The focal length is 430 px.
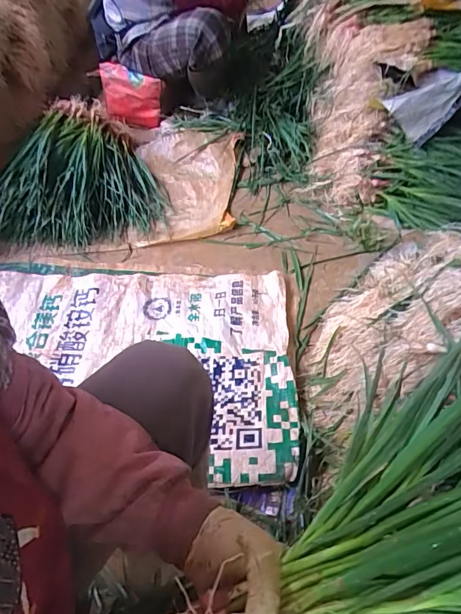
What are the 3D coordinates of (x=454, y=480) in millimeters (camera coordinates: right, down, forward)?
(185, 143, 356)

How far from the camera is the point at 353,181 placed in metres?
1.290

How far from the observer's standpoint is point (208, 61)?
1.376 m

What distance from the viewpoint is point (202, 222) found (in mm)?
1265

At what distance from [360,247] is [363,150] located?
0.293 meters

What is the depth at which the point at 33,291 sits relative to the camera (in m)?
1.131

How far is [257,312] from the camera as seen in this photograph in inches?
39.99

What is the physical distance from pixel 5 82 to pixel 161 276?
39.02 inches

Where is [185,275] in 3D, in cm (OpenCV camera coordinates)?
(-11.9, -8.1, 113.3)

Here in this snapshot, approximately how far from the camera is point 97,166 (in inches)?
52.50

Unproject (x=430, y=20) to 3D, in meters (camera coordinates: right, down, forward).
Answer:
(0.490, -0.701, 1.102)

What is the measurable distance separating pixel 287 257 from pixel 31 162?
2.695 ft

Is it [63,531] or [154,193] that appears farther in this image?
[154,193]

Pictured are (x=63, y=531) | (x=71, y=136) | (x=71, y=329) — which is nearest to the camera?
(x=63, y=531)

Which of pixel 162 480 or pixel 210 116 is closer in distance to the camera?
pixel 162 480

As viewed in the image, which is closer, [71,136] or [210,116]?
[71,136]

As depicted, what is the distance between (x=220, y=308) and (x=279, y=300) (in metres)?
0.147

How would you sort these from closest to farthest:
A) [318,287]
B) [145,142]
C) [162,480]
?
[162,480] → [318,287] → [145,142]

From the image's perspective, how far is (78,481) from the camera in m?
0.339

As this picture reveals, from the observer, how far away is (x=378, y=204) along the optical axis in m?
1.236

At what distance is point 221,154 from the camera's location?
5.161 ft

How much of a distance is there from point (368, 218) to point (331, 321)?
45.8 cm

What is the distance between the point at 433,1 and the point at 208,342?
103.9 cm
